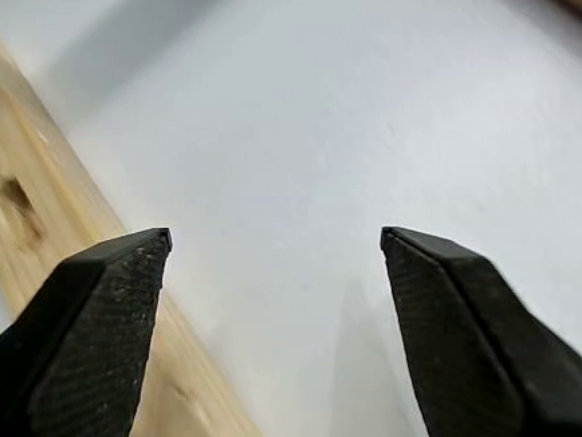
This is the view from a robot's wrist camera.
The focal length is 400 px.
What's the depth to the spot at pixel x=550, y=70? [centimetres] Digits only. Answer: 12.4
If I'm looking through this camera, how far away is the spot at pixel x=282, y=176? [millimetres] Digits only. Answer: 132
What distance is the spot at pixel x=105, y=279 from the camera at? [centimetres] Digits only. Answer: 6.8
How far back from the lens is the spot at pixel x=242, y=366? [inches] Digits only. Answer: 4.4
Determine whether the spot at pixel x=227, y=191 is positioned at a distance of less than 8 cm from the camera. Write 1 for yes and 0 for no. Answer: 0
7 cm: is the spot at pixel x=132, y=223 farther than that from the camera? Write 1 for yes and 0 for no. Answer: 1
